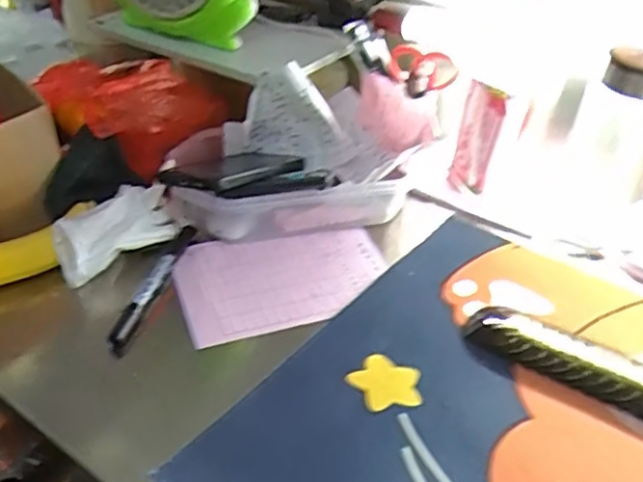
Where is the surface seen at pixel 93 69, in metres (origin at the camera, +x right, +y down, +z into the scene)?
(-0.283, -0.213, 0.807)

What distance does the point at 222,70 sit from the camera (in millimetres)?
730

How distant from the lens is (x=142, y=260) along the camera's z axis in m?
0.658

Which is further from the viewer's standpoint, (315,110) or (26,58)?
(26,58)

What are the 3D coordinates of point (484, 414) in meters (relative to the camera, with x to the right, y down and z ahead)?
(0.125, 0.133, 0.512)

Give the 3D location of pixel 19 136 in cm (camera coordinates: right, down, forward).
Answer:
(-28.4, -9.9, 60.9)

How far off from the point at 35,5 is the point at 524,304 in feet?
3.217

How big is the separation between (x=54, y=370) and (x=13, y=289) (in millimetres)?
107

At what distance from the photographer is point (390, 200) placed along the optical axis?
0.701m

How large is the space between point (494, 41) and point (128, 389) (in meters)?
0.506

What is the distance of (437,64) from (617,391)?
1.221 ft

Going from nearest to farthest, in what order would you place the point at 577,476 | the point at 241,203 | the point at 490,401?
the point at 577,476, the point at 490,401, the point at 241,203

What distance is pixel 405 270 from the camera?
648 mm

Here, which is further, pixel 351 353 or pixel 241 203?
pixel 241 203

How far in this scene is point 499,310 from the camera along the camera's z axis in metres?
0.612

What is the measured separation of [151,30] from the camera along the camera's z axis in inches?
30.65

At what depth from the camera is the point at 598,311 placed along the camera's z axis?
60.6 centimetres

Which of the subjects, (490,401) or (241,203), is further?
(241,203)

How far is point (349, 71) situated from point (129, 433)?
472 millimetres

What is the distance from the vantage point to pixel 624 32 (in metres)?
0.644

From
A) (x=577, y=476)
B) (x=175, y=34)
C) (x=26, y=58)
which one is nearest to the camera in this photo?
(x=577, y=476)

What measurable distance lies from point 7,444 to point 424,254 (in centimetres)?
46.7

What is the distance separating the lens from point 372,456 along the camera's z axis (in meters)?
0.476
